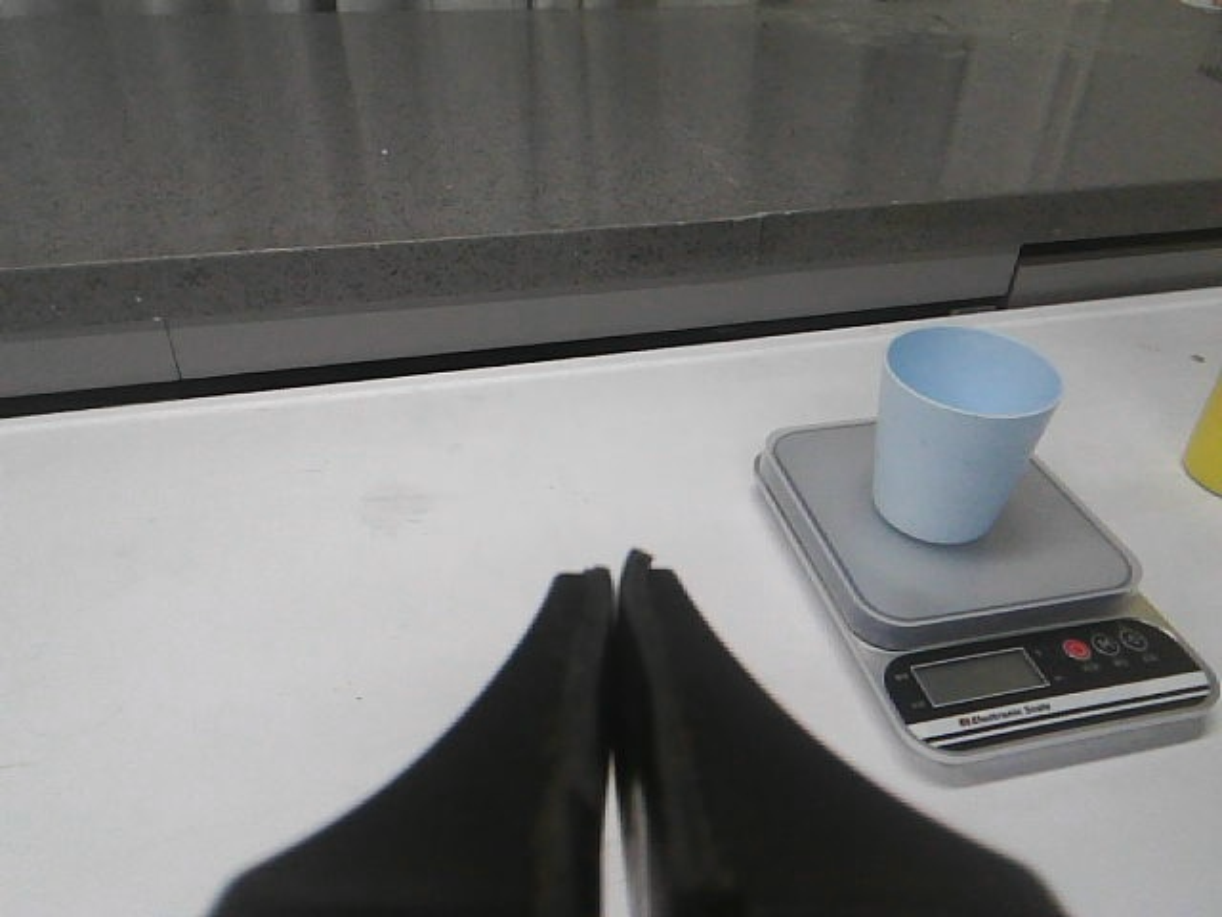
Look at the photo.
What is the maximum extent of the cup at (951, 457)? [millimeters] Tell me briefly.
Answer: 101 mm, roughly.
